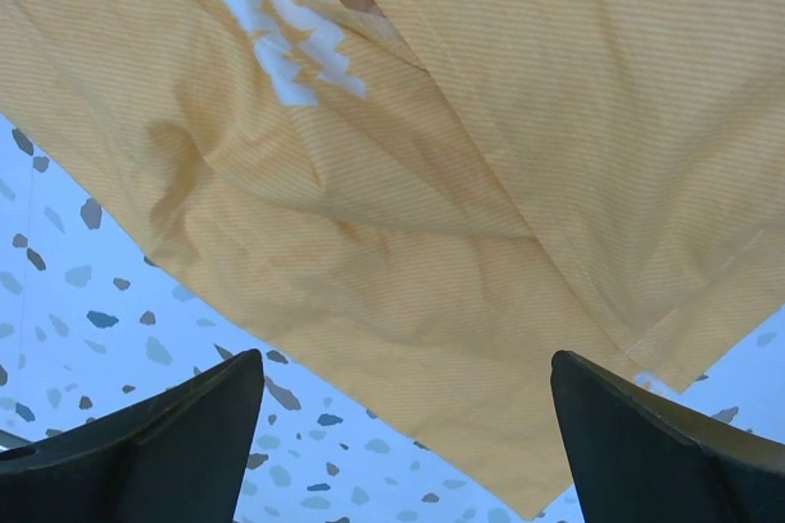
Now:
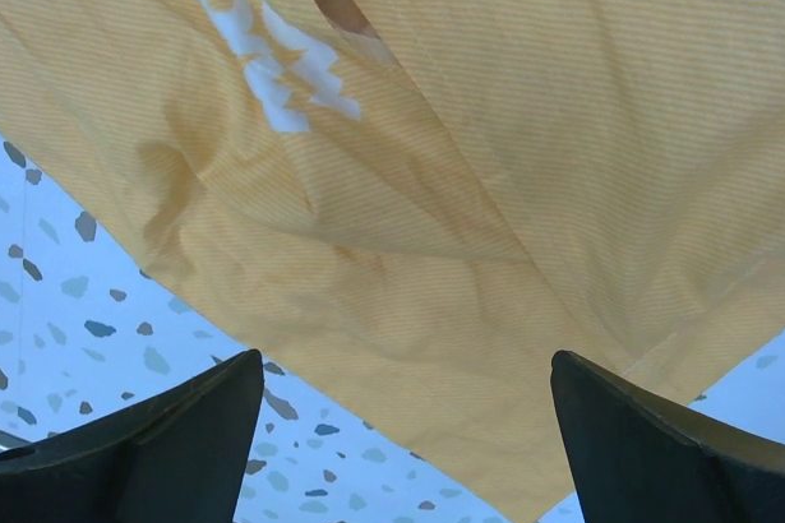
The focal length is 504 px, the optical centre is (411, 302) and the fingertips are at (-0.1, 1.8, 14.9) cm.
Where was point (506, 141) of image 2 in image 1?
[508, 115]
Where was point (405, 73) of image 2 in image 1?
[409, 49]
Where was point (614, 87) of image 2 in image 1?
[611, 60]
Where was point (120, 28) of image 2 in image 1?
[132, 11]
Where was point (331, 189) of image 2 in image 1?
[338, 161]
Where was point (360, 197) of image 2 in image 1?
[367, 170]
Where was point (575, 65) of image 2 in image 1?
[573, 40]
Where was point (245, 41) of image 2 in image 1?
[256, 18]
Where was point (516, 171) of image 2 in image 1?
[518, 145]
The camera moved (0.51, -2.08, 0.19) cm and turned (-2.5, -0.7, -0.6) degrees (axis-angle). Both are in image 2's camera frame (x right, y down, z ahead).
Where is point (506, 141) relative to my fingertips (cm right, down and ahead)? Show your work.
Same point in image 1: (508, 115)
Lens distortion: small
Corrected for the turn = (508, 115) rotated by (2.5, 0.7, 0.6) degrees = (518, 90)
Parallax in y = 90 - 141 = -51 px
Pixels from centre = 90 - 302 = -212 px
Depth = (focal length · move down - pixels from centre · move ahead) / parallax = (504 · (-2.08) - (-212) · 0.19) / (-51) = (-1048.32 - (-40.28)) / (-51) = -1008.04 / (-51) = 19.8 cm
Right of the camera = (x - centre x) · depth / focal length = (506 - 411) · 19.8 / 504 = 3.7 cm
Down from the camera = (y - centre y) · depth / focal length = (141 - 302) · 19.8 / 504 = -6.3 cm
From the fingertips = (right, down, depth) - fingertips = (3.7, -6.3, 19.8) - (-0.1, 1.8, 14.9) = (3.8, -8.1, 4.9) cm
Between the fingers? no
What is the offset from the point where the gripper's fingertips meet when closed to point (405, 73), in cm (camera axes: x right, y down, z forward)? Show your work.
Same point in image 1: (409, 49)
Lens distortion: small
Corrected for the turn = (409, 49) rotated by (2.5, 0.7, 0.6) degrees = (418, 21)
Parallax in y = 21 - 73 = -52 px
Pixels from centre = 21 - 302 = -281 px
Depth = (focal length · move down - pixels from centre · move ahead) / parallax = (504 · (-2.08) - (-281) · 0.19) / (-52) = (-1048.32 - (-53.39)) / (-52) = -994.93 / (-52) = 19.1 cm
Right of the camera = (x - centre x) · depth / focal length = (405 - 411) · 19.1 / 504 = -0.2 cm
Down from the camera = (y - centre y) · depth / focal length = (73 - 302) · 19.1 / 504 = -8.7 cm
From the fingertips = (right, down, depth) - fingertips = (-0.2, -8.7, 19.1) - (-0.1, 1.8, 14.9) = (-0.1, -10.5, 4.2) cm
Between the fingers? no
